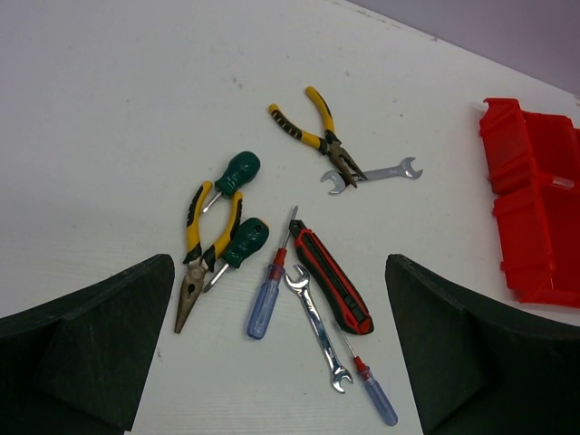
the small screwdriver at x=263, y=310 vs the yellow pliers at x=329, y=145 closer to fingers	The small screwdriver.
fingertips to the wrench at x=301, y=287 along approach axis	11.8 cm.
the wrench at x=301, y=287 horizontal side vs hand	Right.
